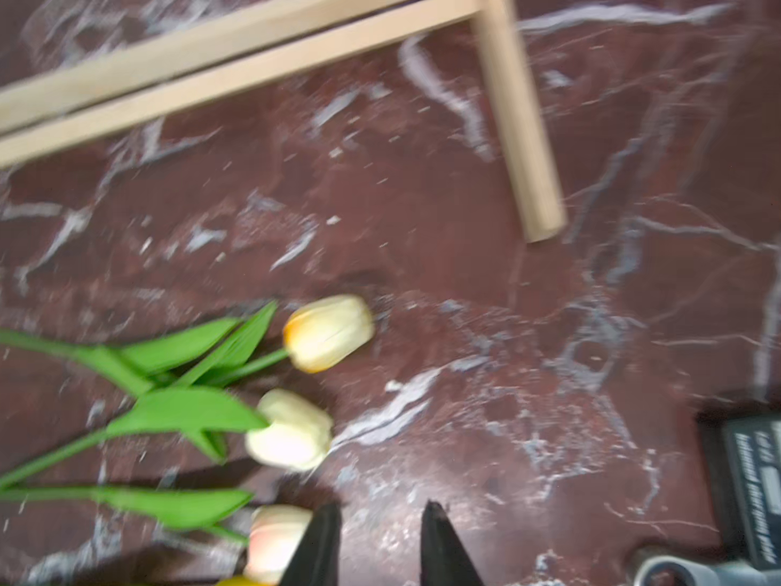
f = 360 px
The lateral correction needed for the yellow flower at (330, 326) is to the left.
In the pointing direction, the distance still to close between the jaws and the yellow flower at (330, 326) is 10.0 cm.
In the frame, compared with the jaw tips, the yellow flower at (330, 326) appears higher.
